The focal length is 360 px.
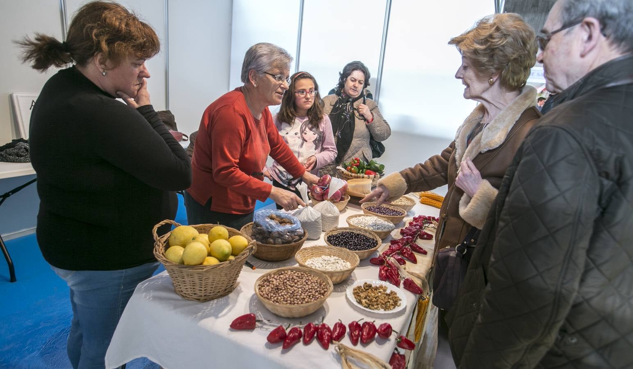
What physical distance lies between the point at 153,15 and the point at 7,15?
1.82m

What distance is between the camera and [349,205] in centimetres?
253

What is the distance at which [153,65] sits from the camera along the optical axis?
16.0ft

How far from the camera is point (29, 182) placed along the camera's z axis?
303 centimetres

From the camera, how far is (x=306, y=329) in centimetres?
113

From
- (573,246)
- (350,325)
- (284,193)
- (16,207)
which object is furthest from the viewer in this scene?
(16,207)

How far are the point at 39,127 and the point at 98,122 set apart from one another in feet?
0.68

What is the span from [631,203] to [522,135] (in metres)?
0.74

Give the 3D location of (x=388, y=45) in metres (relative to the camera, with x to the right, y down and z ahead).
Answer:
(1.00, -1.93, 4.99)

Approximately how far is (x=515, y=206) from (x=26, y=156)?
3606 millimetres

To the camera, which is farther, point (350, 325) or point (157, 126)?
point (157, 126)

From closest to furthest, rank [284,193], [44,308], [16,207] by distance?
[284,193]
[44,308]
[16,207]

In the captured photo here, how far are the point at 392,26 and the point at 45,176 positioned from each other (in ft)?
15.3

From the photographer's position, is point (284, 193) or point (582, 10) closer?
point (582, 10)

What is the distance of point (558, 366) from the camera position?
34.0 inches

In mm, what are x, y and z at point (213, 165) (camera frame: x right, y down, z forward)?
(-508, -94, 1773)

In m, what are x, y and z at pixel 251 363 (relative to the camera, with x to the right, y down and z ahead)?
(-0.20, 0.55, 1.10)

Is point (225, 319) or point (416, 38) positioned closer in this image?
point (225, 319)

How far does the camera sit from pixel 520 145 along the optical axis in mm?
866

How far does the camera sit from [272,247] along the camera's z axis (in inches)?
59.6

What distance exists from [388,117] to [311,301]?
432cm

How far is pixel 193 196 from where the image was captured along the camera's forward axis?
6.57ft

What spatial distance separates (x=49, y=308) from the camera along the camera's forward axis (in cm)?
256
